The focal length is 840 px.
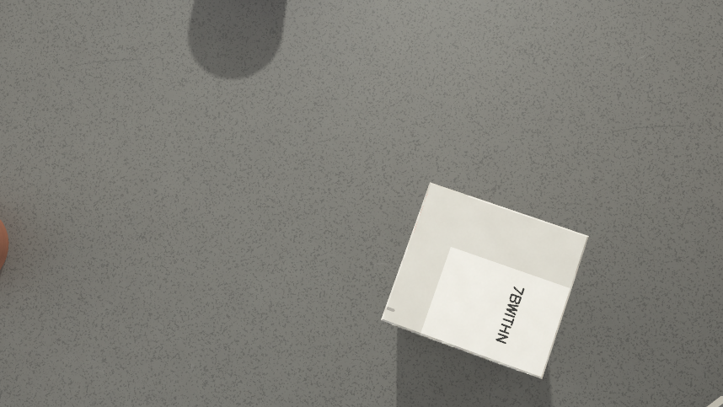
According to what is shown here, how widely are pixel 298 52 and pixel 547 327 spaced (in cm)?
31.4

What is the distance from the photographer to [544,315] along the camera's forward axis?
388mm

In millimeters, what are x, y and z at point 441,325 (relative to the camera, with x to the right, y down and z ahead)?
(37, 57, 391)

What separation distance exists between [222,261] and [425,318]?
0.796 feet

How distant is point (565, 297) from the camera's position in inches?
15.28

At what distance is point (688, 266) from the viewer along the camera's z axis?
0.570m

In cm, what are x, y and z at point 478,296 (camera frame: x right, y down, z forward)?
(5.4, 4.3, 39.2)

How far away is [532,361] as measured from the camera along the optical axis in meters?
0.385

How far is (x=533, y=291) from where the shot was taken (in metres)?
0.390

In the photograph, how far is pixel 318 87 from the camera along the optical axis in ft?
2.007

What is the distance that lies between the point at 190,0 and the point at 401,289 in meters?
0.339

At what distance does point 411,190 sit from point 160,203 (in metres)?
0.182

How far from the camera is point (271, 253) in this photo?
59.5cm

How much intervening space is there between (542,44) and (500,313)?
0.278 metres

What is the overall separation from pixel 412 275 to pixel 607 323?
228mm

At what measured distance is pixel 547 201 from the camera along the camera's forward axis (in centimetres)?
58.5

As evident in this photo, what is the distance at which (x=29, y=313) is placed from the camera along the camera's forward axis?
602 millimetres

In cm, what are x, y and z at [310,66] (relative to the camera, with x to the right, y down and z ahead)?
(-3.7, -10.0, 61.5)
